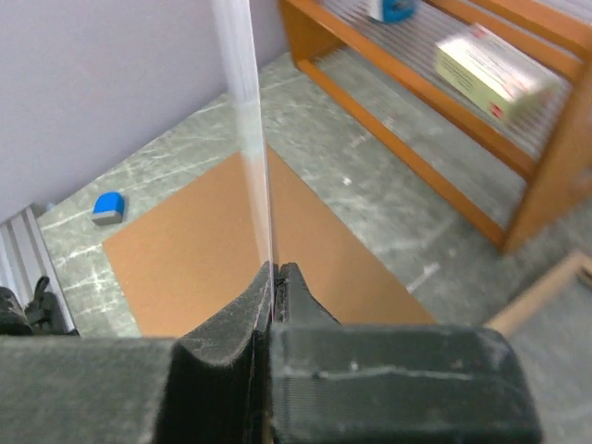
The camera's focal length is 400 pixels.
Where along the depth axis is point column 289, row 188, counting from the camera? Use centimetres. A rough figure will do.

approx. 61 centimetres

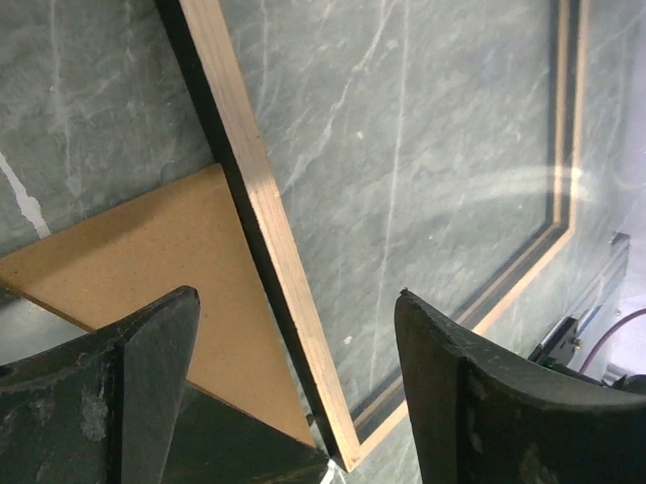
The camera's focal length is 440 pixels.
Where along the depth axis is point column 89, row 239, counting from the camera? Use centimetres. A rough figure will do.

approx. 17 centimetres

